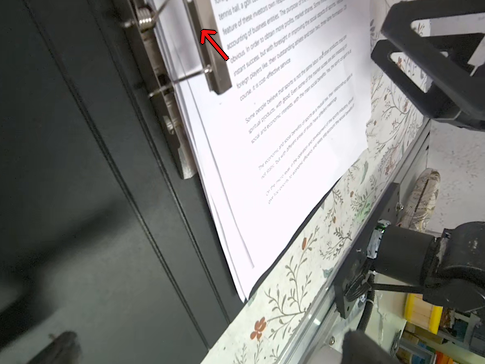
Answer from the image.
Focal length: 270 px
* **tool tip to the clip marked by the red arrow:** 11 centimetres
